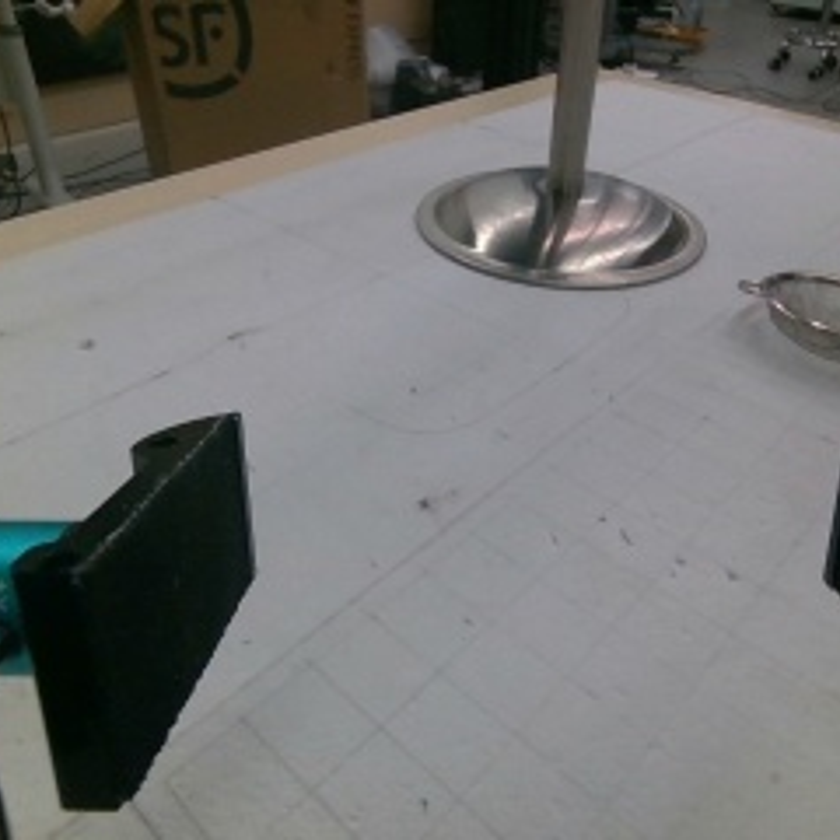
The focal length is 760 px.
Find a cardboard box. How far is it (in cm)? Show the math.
Location: (246, 64)
Edge pixels: (135, 88), (366, 73)
Apparent span = √((366 − 135)² + (88 − 73)²) = 231 px
Actual span ≈ 53.4 cm
Depth = focal length × actual span ÷ apparent span = 760 × 53.4 ÷ 231 = 175.7 cm
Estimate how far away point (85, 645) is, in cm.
6.8
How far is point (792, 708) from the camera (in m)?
0.18
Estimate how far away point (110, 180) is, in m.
2.05
